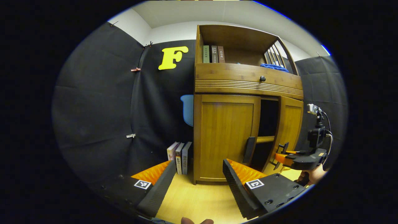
Give the depth of the shoe cabinet located at (x=245, y=84) relative to the camera. A rough figure will do. The shoe cabinet located at (x=245, y=84) sits 36 cm from the camera.
Taking depth into account, what's the distance between pixel (x=229, y=152) and the shoe cabinet located at (x=245, y=84)? A rough figure will do. The distance from pixel (x=229, y=152) to the shoe cabinet located at (x=245, y=84) is 34 cm.
How much distance separates the camera from pixel (x=240, y=94)? A rough figure will do. From where the picture was taken, pixel (x=240, y=94) is about 37 cm away.
Which is further off, pixel (x=150, y=119) or pixel (x=182, y=171)? Depth comparison of pixel (x=150, y=119) and pixel (x=182, y=171): the farther is pixel (x=150, y=119).
